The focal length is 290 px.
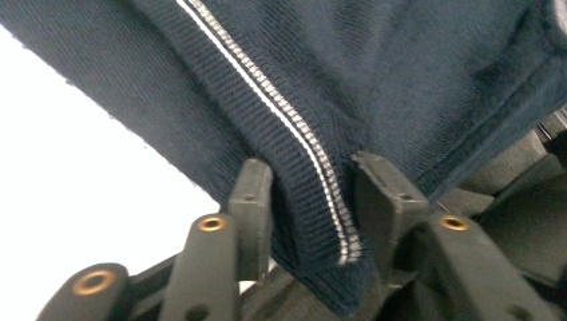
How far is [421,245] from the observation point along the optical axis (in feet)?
0.229

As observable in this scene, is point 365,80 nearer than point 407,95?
Yes

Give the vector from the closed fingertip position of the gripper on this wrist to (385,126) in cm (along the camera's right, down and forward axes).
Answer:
(3.7, -2.2, 2.3)

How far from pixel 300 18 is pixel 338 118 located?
0.043 m

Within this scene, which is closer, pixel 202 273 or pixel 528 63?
pixel 202 273

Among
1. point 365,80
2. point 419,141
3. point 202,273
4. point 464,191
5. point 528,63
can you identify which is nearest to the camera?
point 202,273

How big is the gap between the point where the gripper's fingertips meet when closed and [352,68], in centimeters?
5.0

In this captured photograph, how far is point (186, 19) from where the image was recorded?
0.312 ft

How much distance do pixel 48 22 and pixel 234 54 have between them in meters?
0.060

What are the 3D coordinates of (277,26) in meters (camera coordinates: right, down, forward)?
(-0.002, -0.050, 0.108)

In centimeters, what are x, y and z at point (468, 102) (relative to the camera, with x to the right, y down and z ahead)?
(10.8, -3.3, 16.6)

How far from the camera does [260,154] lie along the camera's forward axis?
9.8 centimetres

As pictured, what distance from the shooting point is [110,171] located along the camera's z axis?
0.382 feet

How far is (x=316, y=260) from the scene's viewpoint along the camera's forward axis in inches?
3.97

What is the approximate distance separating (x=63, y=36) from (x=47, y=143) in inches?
1.70

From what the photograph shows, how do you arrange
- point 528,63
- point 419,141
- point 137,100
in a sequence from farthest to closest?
point 528,63 > point 419,141 > point 137,100

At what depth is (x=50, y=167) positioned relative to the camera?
0.111 metres

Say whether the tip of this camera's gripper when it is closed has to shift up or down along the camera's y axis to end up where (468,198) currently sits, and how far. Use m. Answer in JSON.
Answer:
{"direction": "down", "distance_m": 0.026}

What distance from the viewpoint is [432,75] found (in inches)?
6.35

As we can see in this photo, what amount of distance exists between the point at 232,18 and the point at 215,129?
0.039 metres

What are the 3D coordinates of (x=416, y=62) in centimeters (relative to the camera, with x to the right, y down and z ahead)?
(7.3, -5.4, 15.8)

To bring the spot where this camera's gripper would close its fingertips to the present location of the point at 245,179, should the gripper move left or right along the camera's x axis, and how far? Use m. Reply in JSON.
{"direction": "left", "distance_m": 0.022}

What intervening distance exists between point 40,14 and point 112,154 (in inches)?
2.04

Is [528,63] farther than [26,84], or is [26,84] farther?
[528,63]

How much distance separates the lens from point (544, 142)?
0.265m

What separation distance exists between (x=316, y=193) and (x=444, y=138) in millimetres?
103

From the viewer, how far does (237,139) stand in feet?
0.330
